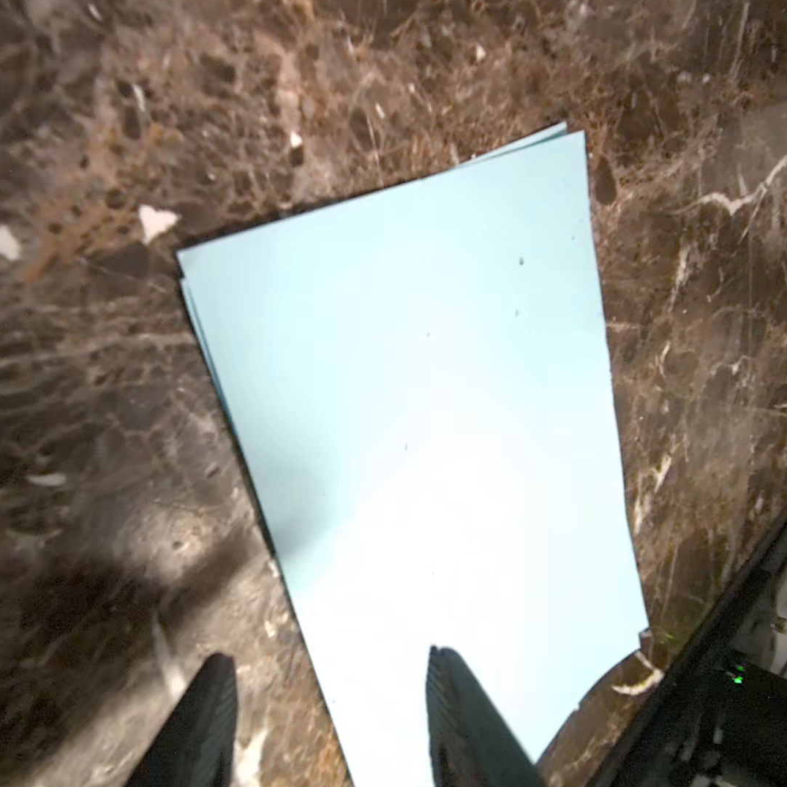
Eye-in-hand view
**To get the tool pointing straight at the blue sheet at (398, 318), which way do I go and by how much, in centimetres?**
right by 2.0, up by 4.3

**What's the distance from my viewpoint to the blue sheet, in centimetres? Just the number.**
13.7

